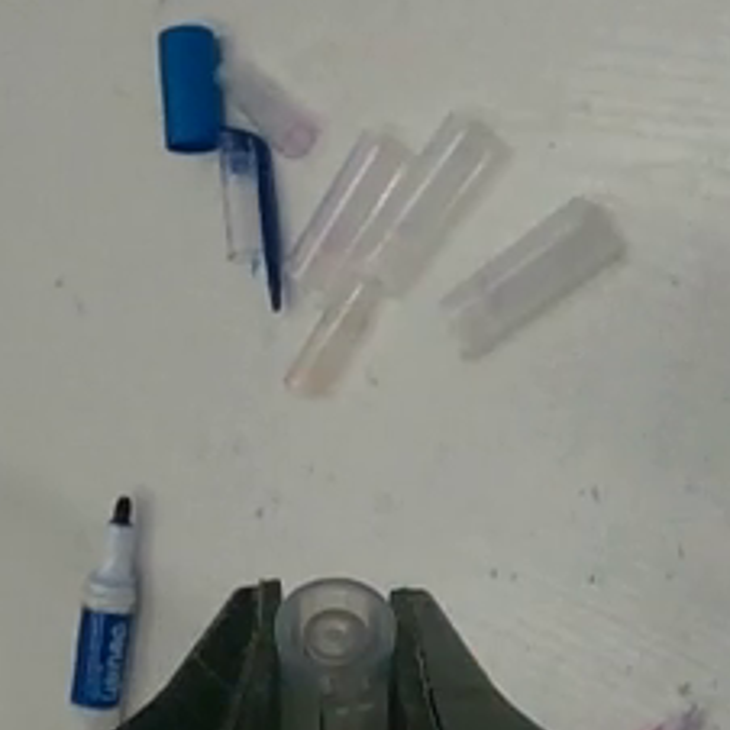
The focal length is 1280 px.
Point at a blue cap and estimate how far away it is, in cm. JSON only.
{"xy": [188, 88], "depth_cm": 32.6}
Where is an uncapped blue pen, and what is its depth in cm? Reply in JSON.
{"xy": [104, 618], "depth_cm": 34.6}
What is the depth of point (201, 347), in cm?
34.0
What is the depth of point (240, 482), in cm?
33.1
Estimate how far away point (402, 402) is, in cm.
30.0
